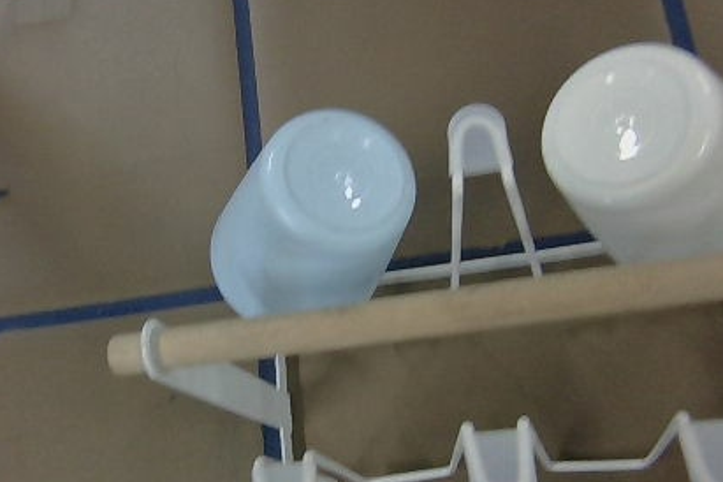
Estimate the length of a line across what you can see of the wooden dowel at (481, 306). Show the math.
Physical span ≈ 1.4 cm
Edge pixels: (479, 285), (485, 331)
Span in the image = √((485 − 479)² + (331 − 285)²) = 46 px
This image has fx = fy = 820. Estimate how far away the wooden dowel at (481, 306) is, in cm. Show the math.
Depth = focal length × physical span / span in the image = 820 × 1.4 / 46 = 25.0 cm
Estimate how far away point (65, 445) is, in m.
0.462
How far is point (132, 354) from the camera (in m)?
0.263
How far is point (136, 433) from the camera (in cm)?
45.2
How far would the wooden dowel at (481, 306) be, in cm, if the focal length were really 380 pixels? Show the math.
Depth = focal length × physical span / span in the image = 380 × 1.4 / 46 = 11.6 cm
